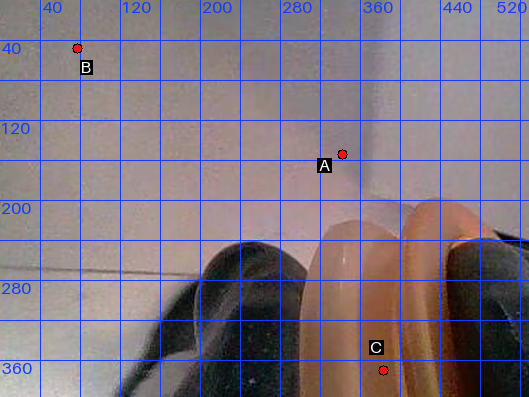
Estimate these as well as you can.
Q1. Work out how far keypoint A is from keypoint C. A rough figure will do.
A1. Estimated: 562 mm.

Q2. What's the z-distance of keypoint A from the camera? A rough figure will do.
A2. Somewhere near 620 mm.

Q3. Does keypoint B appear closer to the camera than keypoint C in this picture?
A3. no

